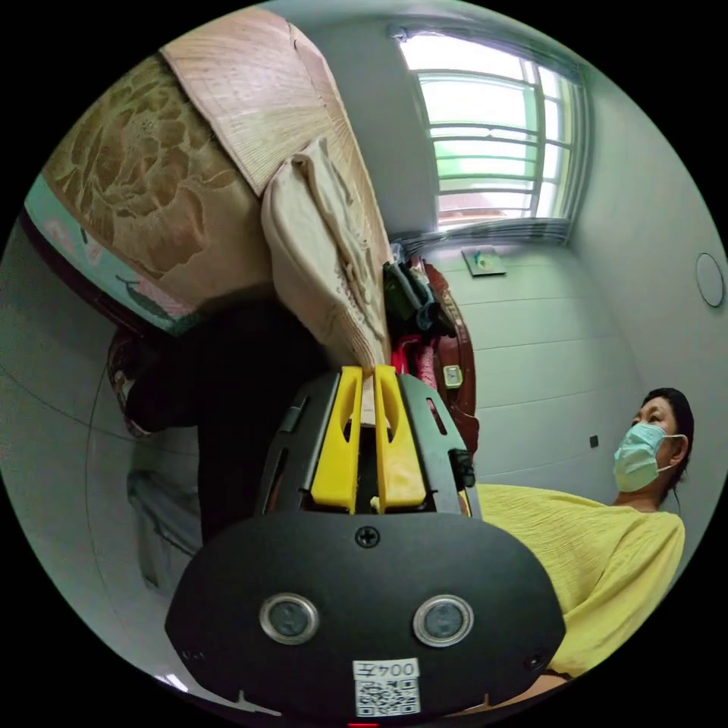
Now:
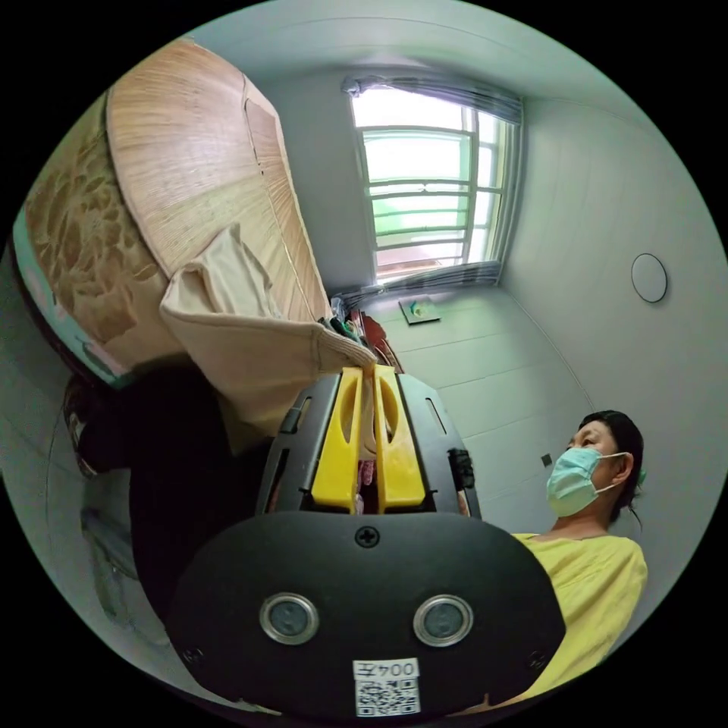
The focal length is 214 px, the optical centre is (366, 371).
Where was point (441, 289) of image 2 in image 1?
[507, 241]
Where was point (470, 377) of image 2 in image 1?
[533, 339]
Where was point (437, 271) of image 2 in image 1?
[503, 221]
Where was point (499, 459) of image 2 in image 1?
[551, 430]
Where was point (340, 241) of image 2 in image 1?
[399, 184]
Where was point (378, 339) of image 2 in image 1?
[439, 289]
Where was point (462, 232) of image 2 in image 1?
[530, 183]
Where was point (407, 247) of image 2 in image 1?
[471, 194]
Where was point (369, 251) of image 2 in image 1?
[431, 195]
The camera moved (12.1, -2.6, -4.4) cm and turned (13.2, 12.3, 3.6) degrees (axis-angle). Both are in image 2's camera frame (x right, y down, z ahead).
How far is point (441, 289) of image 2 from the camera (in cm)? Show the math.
In image 1: (507, 241)
Lens distortion: too large to triangulate
Depth by eye ≈ 280.0 cm
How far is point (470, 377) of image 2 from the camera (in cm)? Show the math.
In image 1: (533, 339)
Lens distortion: too large to triangulate
Depth by eye ≈ 203.6 cm
